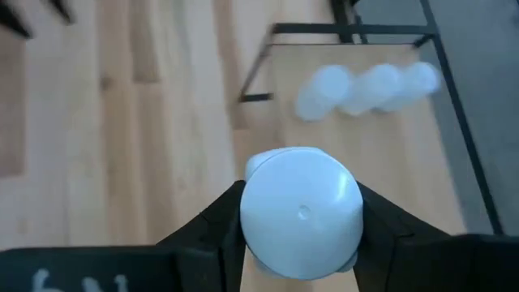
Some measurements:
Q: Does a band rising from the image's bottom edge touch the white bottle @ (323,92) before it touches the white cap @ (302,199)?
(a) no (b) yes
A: (a) no
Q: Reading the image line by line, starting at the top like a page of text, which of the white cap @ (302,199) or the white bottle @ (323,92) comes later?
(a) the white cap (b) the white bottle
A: (a) the white cap
